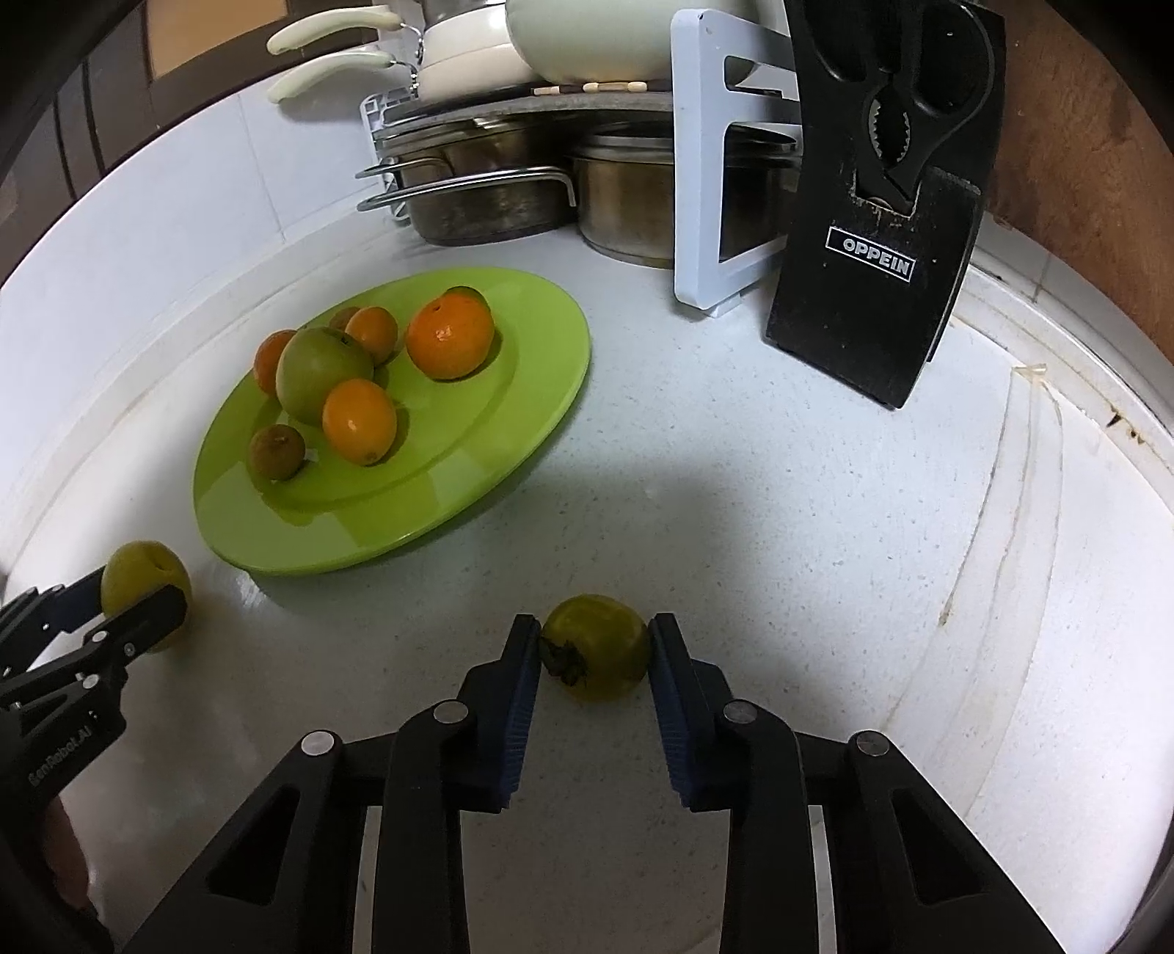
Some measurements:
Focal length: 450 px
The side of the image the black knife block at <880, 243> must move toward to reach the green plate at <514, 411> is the left.
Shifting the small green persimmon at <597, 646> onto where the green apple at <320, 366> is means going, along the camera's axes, 121 mm to the left, 93 mm up and 64 mm forward.
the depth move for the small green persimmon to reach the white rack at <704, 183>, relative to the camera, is farther
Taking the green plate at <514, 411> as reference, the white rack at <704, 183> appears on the right side in the photo.
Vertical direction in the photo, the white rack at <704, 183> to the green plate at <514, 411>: down.
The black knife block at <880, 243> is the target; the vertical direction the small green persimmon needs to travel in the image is up.
